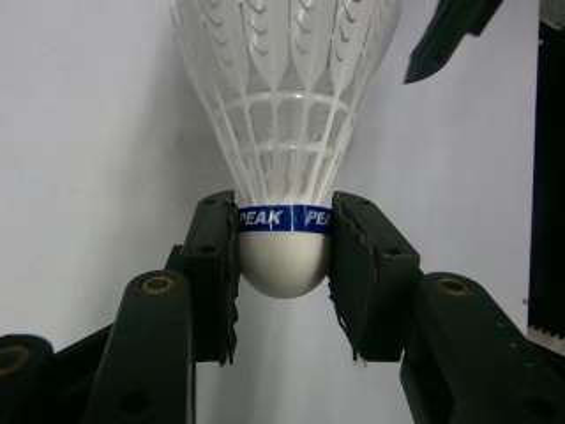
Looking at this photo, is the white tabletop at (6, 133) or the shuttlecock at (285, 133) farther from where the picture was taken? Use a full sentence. Looking at the white tabletop at (6, 133) and the shuttlecock at (285, 133), the one further back is the white tabletop.
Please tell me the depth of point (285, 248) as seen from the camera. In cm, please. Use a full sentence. Along the camera's viewing axis, point (285, 248) is 8.3 cm out.
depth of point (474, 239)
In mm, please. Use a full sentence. Point (474, 239) is at a depth of 189 mm.
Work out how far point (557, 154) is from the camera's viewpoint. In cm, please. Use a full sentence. Measured from the camera, point (557, 154) is 21.2 cm away.
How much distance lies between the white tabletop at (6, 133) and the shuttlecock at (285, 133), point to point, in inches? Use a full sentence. As the crow flies, the white tabletop at (6, 133) to the shuttlecock at (285, 133) is 7.5 in.
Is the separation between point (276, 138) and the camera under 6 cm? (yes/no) no
